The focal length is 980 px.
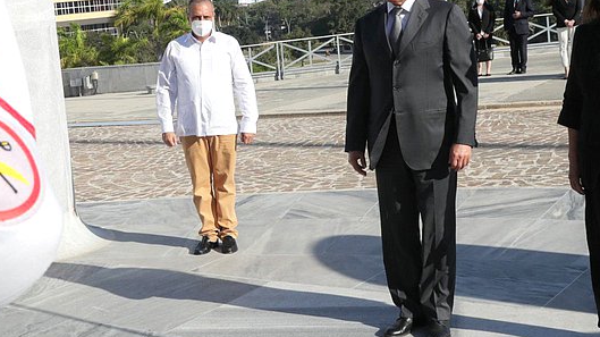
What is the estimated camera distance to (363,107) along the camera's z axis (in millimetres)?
5297

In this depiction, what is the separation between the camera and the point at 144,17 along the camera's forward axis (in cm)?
4424

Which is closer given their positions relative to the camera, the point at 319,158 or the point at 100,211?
the point at 100,211

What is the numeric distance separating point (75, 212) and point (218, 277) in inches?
66.9

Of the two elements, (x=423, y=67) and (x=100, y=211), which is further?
(x=100, y=211)

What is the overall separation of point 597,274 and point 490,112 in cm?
921

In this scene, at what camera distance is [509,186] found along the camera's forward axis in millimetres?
8590

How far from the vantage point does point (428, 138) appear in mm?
4939

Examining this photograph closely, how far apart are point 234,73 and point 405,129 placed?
8.15 ft

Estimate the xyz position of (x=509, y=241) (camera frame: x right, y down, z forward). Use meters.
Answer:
(1.38, 0.48, 6.78)

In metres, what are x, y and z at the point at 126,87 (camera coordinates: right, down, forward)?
(-4.65, -2.15, 26.01)

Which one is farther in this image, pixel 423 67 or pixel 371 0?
pixel 371 0

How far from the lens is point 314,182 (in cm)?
950

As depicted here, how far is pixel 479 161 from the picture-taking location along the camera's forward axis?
10044 mm

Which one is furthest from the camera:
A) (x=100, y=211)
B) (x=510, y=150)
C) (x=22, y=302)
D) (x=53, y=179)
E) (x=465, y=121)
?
(x=510, y=150)

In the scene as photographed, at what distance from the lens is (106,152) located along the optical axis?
1317cm

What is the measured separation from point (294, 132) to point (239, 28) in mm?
51963

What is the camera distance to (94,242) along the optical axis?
7419mm

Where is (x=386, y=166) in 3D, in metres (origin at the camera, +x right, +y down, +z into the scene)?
(0.43, -0.01, 5.09)

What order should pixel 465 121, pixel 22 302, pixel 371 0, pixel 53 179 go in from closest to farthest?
pixel 465 121 → pixel 22 302 → pixel 53 179 → pixel 371 0

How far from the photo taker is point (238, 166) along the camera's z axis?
10.9 m

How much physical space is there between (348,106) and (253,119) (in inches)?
81.5

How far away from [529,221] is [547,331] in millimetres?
2312
